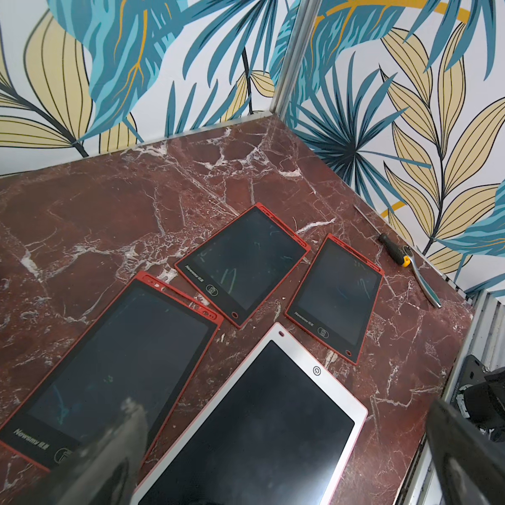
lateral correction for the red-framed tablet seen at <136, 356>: Left: 19 centimeters.
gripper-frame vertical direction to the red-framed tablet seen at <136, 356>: Down.
